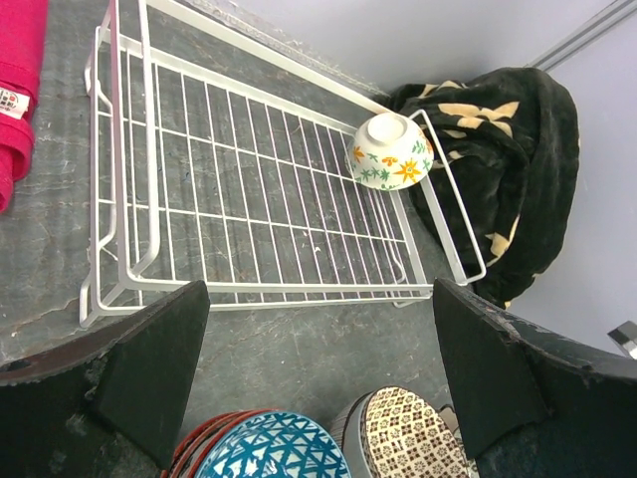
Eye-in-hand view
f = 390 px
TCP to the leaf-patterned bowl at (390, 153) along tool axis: 32 cm
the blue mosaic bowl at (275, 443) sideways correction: left: 3 cm
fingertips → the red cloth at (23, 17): 39 cm
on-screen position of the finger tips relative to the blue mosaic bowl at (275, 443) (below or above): above
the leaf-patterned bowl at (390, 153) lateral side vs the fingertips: right
